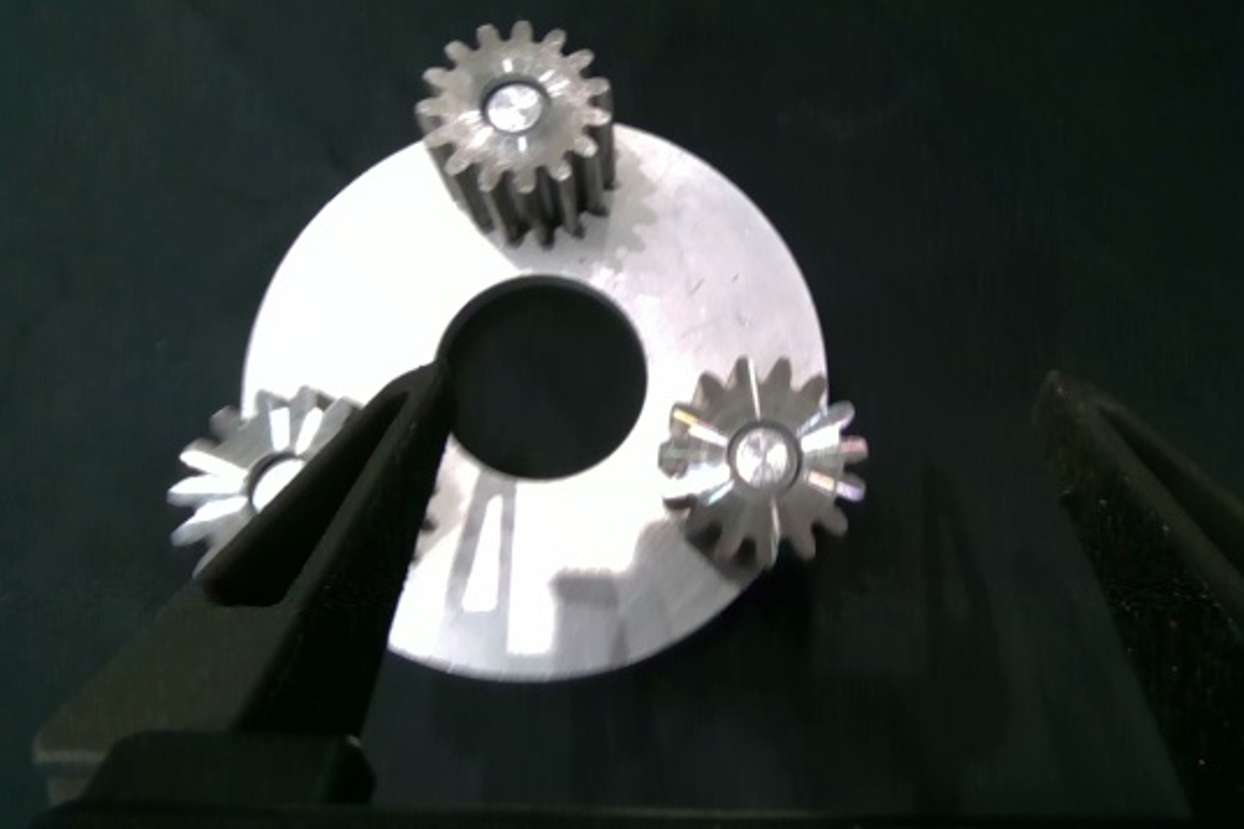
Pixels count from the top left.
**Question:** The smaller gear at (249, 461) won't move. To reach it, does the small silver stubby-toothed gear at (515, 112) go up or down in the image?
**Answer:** down

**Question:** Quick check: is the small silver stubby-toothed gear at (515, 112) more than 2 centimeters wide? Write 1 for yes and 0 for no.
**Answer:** 1

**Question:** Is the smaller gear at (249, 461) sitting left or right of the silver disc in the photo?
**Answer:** left

